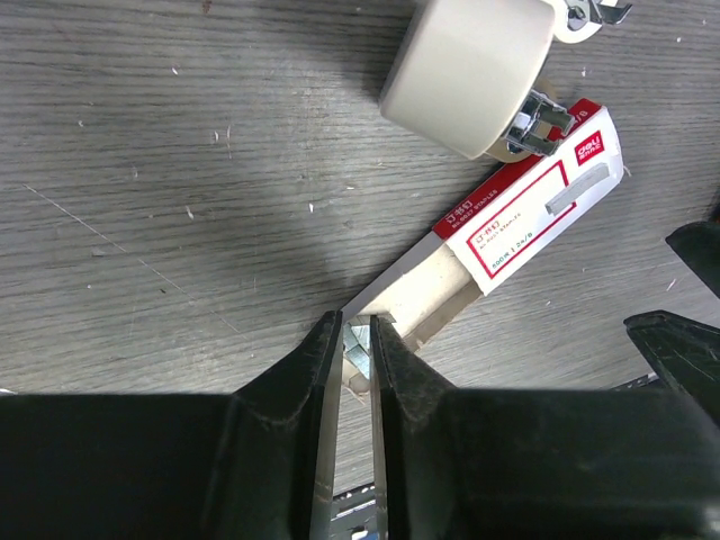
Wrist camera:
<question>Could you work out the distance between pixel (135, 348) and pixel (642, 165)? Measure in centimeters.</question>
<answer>It's about 21.4 cm.</answer>
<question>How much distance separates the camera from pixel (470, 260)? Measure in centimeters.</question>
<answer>Somewhere near 15.9 cm.</answer>
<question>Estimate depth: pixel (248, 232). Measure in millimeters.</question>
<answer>Roughly 128 mm from the viewpoint.</answer>
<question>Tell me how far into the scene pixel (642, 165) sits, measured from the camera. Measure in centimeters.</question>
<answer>The camera is 19.2 cm from pixel (642, 165).</answer>
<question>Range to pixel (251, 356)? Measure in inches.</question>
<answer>Close to 6.1 in.</answer>
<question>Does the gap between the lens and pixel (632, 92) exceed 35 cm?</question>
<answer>no</answer>
